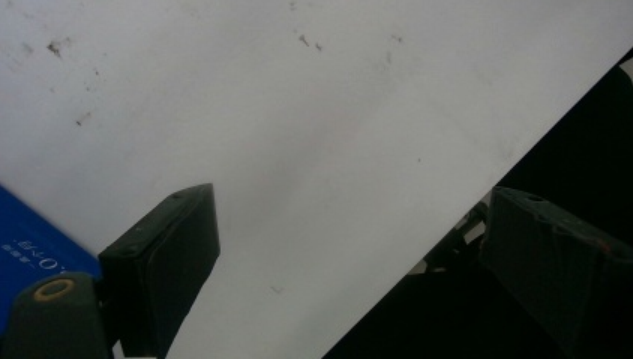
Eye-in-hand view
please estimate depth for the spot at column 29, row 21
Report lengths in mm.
183 mm
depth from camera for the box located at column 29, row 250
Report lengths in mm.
169 mm
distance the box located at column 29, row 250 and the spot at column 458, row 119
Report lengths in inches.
10.4 in
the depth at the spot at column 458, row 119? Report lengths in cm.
22.1 cm
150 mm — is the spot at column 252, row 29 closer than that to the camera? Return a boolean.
False
